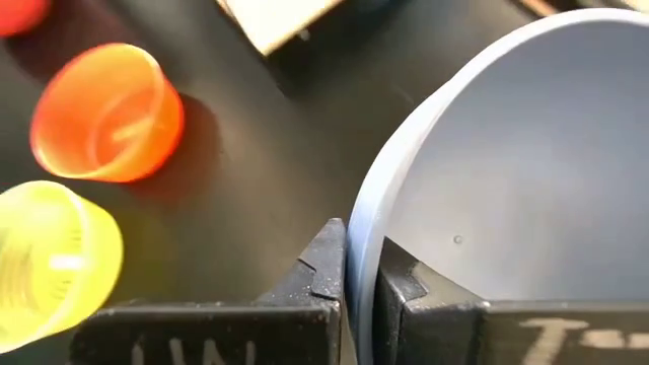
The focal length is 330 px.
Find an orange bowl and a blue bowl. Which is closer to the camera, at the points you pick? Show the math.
Orange bowl: pixel (106, 112), depth ≈ 30.9 cm
Blue bowl: pixel (507, 183), depth ≈ 12.9 cm
Depths: 12.9 < 30.9
Closer: blue bowl
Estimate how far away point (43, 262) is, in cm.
27.6
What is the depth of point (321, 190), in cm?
24.4
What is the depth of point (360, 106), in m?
0.26
